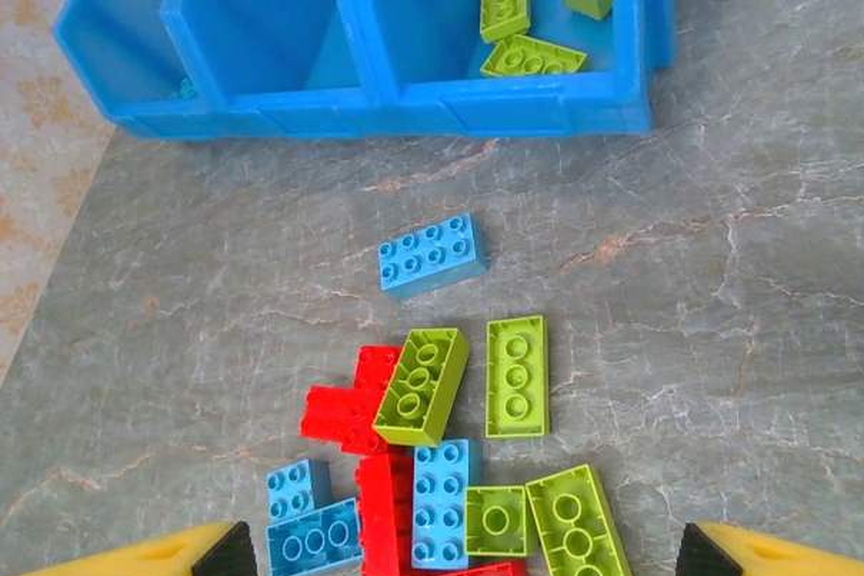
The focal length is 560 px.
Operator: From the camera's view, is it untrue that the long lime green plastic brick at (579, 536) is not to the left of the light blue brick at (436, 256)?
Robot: no
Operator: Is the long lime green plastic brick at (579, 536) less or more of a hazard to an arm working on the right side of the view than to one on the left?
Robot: more
